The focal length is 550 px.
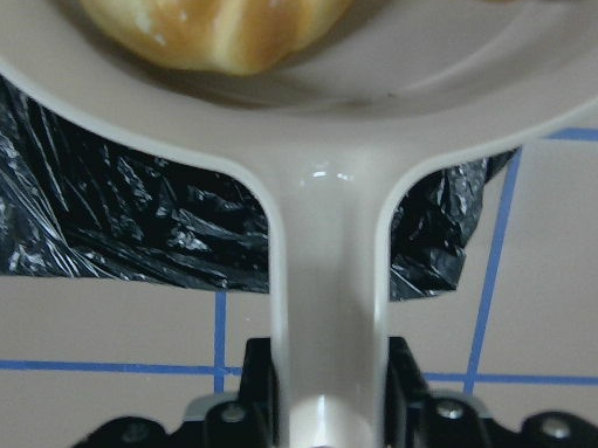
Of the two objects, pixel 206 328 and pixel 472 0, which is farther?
pixel 206 328

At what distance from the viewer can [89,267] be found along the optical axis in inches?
15.33

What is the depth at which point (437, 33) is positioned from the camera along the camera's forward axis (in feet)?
0.627

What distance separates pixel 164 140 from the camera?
0.485ft

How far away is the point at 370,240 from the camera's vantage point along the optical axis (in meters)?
0.149

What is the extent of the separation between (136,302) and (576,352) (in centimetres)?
43.0

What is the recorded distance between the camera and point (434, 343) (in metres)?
0.532

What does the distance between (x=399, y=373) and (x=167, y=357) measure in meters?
0.421

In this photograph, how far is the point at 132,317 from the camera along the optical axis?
50.3 cm

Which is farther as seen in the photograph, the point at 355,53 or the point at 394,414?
the point at 355,53

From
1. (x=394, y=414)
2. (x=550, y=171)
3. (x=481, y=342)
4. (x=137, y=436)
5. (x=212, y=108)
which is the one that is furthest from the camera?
(x=481, y=342)

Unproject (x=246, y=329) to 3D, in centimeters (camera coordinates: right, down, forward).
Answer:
(-5.0, 9.9, 51.3)

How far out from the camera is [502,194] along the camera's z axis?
0.485m

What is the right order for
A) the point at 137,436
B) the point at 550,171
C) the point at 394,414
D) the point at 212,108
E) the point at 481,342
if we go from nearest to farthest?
the point at 137,436, the point at 394,414, the point at 212,108, the point at 550,171, the point at 481,342

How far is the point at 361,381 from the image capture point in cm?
15.2

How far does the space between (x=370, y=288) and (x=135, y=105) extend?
0.283ft

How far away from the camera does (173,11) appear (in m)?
0.171

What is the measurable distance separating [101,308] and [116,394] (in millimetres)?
91

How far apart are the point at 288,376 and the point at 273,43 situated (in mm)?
104

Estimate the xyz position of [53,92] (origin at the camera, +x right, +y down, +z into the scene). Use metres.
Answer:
(-0.064, -0.034, 0.142)

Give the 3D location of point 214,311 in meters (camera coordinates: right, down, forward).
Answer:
(-0.079, 0.082, 0.507)

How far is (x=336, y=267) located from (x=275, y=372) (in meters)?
0.033
